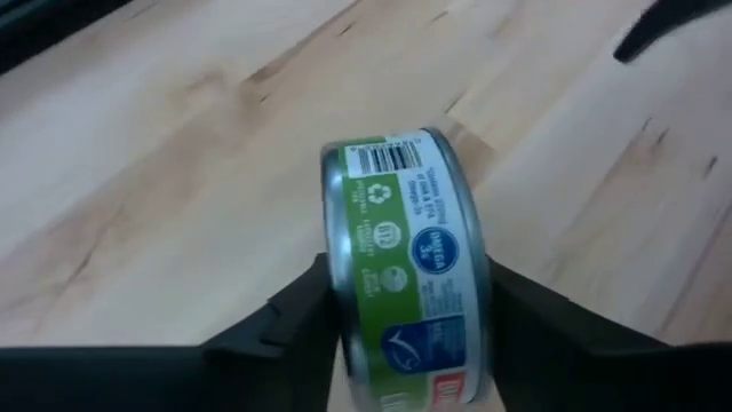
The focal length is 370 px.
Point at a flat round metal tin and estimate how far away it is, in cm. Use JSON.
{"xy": [407, 275], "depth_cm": 8.1}
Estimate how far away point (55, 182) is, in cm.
17.9
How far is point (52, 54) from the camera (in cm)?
21.1
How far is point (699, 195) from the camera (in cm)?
19.0
